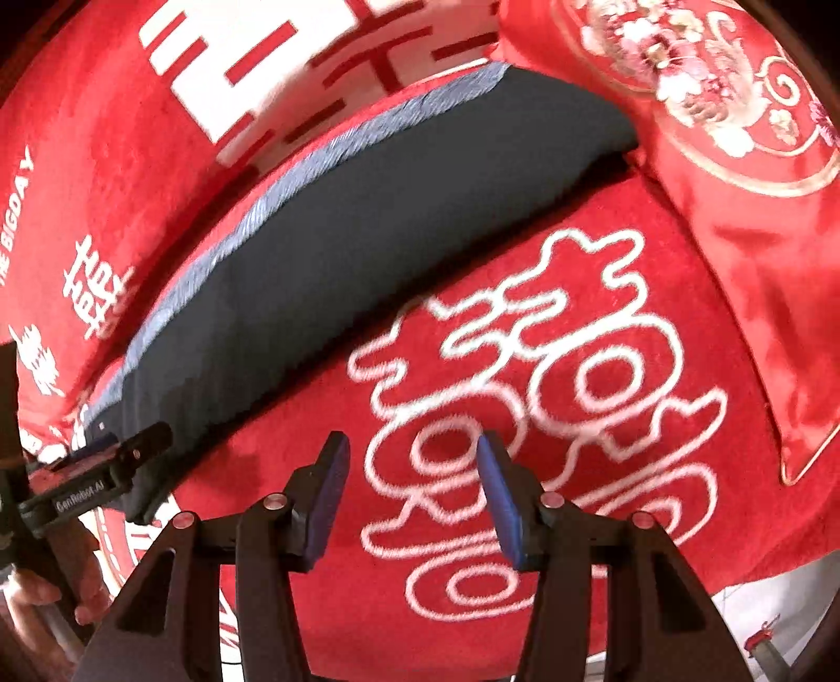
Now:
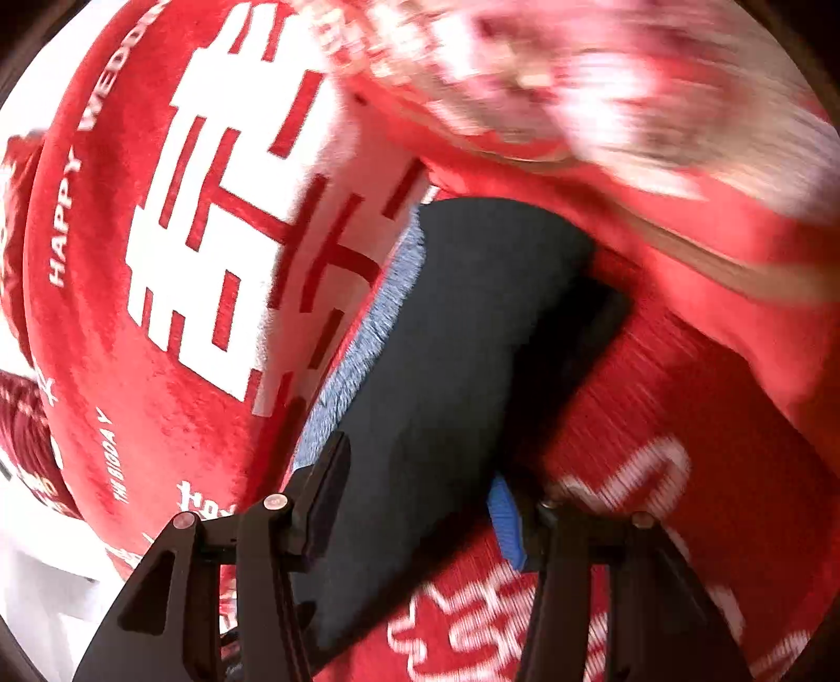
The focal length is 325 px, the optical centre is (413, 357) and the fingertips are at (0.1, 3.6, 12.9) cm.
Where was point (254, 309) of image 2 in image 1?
[294, 59]
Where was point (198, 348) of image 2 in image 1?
[202, 77]
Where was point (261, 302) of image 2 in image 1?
[305, 56]
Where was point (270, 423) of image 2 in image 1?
[223, 175]
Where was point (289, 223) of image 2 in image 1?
[374, 14]
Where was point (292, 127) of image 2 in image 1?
out of view
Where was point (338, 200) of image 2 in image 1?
[418, 23]
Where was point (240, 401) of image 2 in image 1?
[211, 141]
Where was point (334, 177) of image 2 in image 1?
[430, 9]
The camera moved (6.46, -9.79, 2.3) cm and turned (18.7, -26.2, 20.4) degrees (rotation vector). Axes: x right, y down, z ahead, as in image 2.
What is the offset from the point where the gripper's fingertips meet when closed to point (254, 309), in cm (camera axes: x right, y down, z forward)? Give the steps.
Match in image 1: (294, 59)
Lens distortion: too large to triangulate
Depth by eye ~ 24.1 cm
Right of the camera ~ -12.9 cm
Down from the camera ~ -3.9 cm
From the fingertips = (right, down, depth) - fingertips = (-12.9, -3.9, 24.1) - (0.1, 3.6, 12.9) = (-13.0, -7.5, 11.2) cm
Would the fingertips close on that exact spot? no
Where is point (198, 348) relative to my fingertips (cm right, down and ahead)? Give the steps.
Match in image 1: (202, 77)
Lens distortion: too large to triangulate
Depth by eye ~ 26.1 cm
Right of the camera ~ -20.5 cm
Down from the camera ~ -0.9 cm
From the fingertips = (right, down, depth) - fingertips = (-20.5, -0.9, 26.1) - (0.1, 3.6, 12.9) = (-20.6, -4.5, 13.2) cm
Would the fingertips close on that exact spot? no
